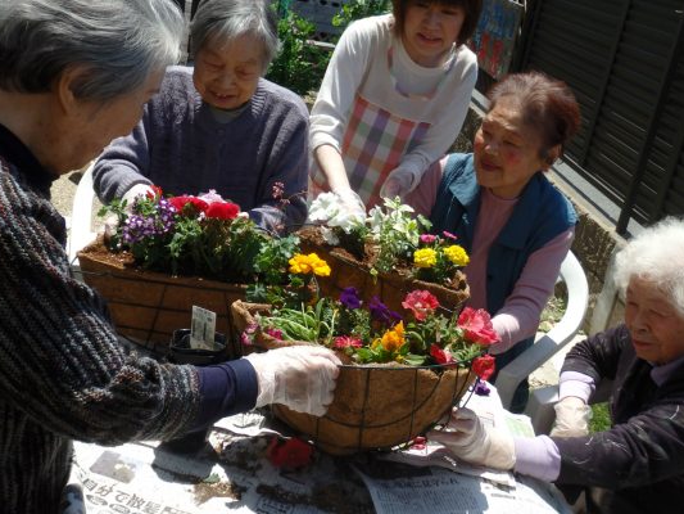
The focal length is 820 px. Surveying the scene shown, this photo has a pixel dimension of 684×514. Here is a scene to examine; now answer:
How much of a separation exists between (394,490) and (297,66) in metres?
7.49

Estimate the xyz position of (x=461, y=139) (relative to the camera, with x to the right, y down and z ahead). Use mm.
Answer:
(1084, -1067, 7400)

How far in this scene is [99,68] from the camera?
1.21 metres

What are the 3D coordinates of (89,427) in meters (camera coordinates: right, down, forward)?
(-0.36, 0.25, 1.19)

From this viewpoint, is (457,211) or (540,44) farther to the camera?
(540,44)

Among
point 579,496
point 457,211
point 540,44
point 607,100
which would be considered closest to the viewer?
point 579,496

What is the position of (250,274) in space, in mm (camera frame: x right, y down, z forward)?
(-202, 39, 1827)

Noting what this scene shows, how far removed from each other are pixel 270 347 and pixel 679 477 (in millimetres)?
1073

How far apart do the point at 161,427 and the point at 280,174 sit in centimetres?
126

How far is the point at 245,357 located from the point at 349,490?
1.23 ft

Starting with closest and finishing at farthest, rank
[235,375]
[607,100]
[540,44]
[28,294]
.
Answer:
1. [28,294]
2. [235,375]
3. [607,100]
4. [540,44]

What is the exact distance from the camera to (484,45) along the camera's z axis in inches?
314

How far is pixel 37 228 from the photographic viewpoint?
1.14 metres

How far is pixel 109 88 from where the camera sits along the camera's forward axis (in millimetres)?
1236

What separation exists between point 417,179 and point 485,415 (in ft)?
3.12

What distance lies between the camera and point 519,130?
2388mm

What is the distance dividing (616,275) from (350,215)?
77 centimetres

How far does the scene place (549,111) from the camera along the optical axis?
239cm

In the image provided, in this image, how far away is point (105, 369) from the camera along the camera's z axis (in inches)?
46.9

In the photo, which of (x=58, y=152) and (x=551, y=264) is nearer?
(x=58, y=152)

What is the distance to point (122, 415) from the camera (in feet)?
4.00

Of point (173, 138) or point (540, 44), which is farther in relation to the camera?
point (540, 44)

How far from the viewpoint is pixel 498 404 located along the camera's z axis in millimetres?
2055
